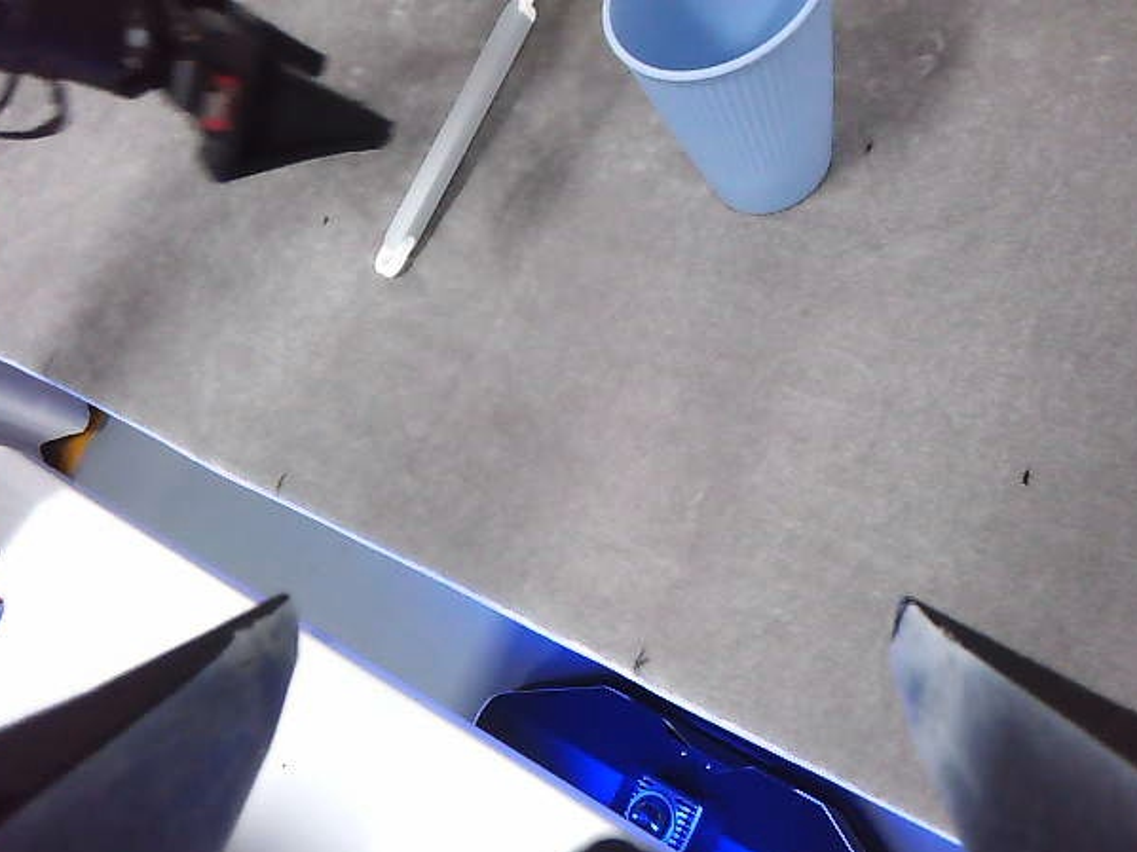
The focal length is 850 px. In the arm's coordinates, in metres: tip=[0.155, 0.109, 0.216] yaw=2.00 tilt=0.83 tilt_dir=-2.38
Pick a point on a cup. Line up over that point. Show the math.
Cup: pixel (733, 71)
Where the gripper would land: (784, 735)
Gap right in the image ~ 0.015 m (measured parallel to the ground, though from here the point appears left of the landing spot)
Gap up in the image ~ 0.205 m
Image right, in the arm's axes = (cos(yaw), sin(yaw)) = (cos(2.00), sin(2.00)) = (-0.416, 0.909)
Image up, in the arm's axes = (-sin(yaw), cos(yaw)) = (-0.909, -0.416)
Move = gap right * image right + gap up * image up = 0.015 * (-0.416, 0.909) + 0.205 * (-0.909, -0.416) = (-0.193, -0.072) m
New position = tip + move = (0.155, 0.109) + (-0.193, -0.072) = (-0.038, 0.037) m
Distance to move = sqrt((-0.193)**2 + (-0.072)**2) = 0.206 m
Lined up to begin with (within 0.02 m)? 0.206 >= 0.02, so no
